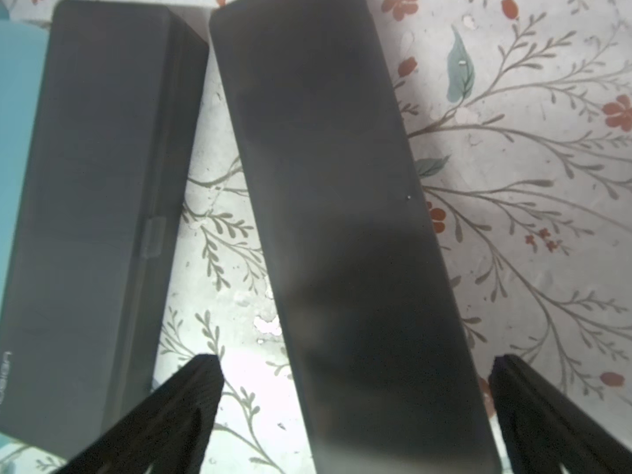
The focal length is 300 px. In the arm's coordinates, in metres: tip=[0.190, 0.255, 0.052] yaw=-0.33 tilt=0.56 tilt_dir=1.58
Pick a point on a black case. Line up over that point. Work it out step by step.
Black case: pixel (126, 57)
Where the gripper would land: (368, 347)
Gap right in the picture: about -0.113 m
Gap up in the picture: about 0.117 m
Picture right, in the arm's axes = (cos(yaw), sin(yaw)) = (cos(-0.33), sin(-0.33)) = (0.946, -0.324)
Picture up, in the arm's axes = (-sin(yaw), cos(yaw)) = (0.324, 0.946)
Move = gap right * picture right + gap up * picture up = -0.113 * (0.946, -0.324) + 0.117 * (0.324, 0.946) = (-0.069, 0.147) m
New position = tip + move = (0.190, 0.255) + (-0.069, 0.147) = (0.121, 0.402) m
Distance to move = sqrt((-0.069)^2 + 0.147^2) = 0.162 m
Lined up before moving (within 0.02 m)? 0.162 >= 0.02, so no
